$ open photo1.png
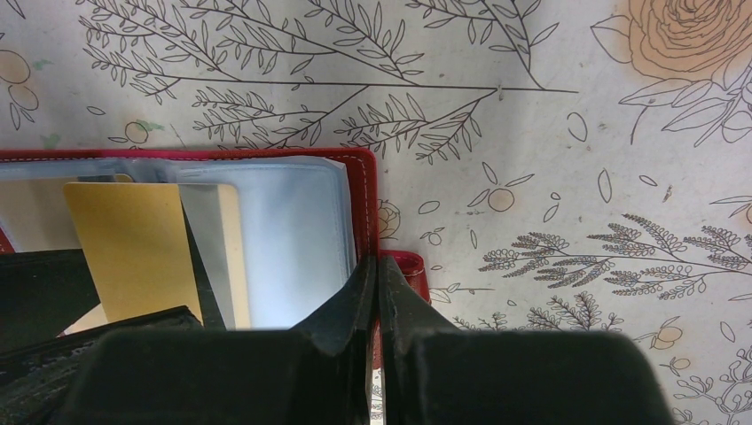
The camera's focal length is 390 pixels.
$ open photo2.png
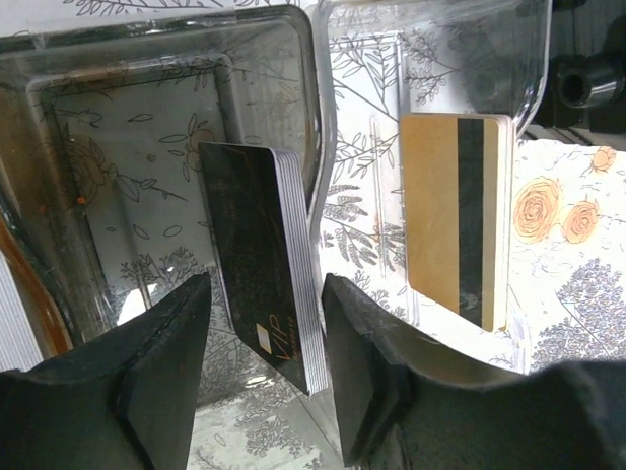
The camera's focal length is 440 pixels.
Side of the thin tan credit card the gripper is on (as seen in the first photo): right
